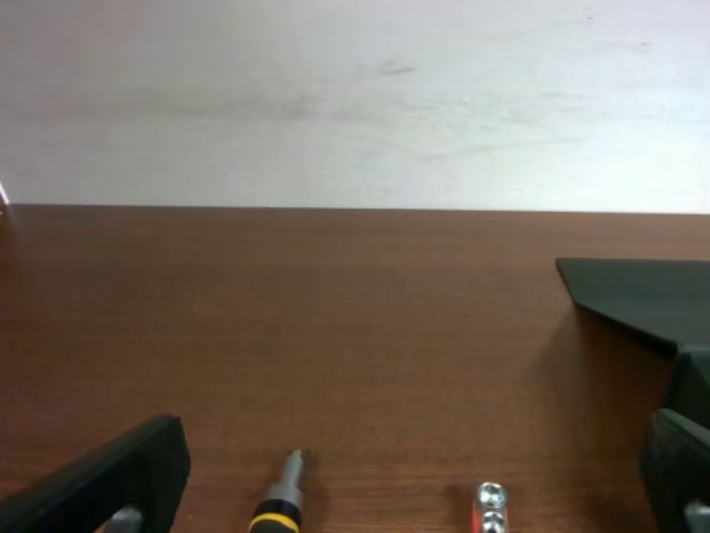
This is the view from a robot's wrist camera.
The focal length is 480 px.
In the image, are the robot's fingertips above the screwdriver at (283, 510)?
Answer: yes
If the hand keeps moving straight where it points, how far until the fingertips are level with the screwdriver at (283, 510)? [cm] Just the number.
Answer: 9.1
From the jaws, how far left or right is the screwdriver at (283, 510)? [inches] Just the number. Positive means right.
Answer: -2.6
